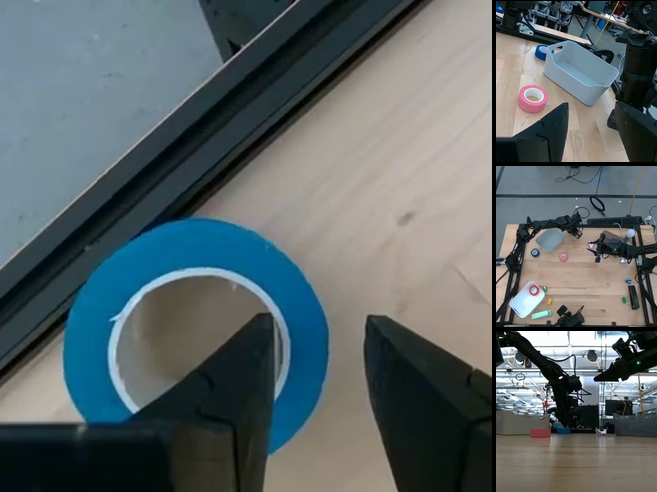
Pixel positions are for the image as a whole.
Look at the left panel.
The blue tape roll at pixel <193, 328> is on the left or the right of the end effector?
The answer is left.
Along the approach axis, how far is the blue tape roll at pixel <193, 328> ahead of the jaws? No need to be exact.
2 centimeters ahead.
